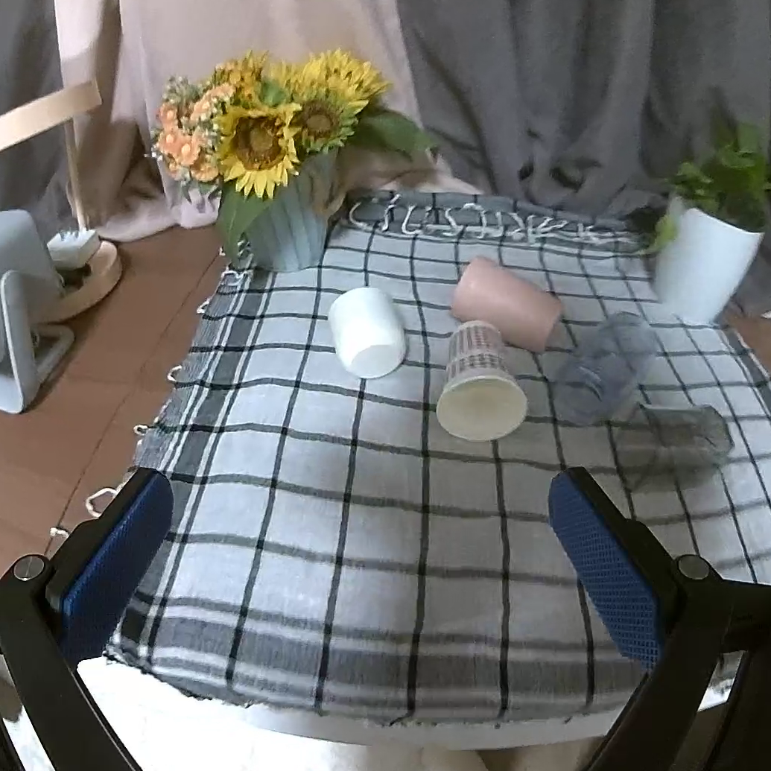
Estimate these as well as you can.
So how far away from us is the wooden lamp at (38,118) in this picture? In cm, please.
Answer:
approximately 36.3 cm
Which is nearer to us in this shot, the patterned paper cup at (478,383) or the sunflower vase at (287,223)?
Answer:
the patterned paper cup
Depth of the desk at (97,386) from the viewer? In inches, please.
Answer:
approximately 17.0 in
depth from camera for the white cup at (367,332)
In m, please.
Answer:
approximately 0.403 m
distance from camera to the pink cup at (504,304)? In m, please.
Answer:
approximately 0.437 m
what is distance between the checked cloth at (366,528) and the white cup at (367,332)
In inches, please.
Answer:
approximately 6.6 in
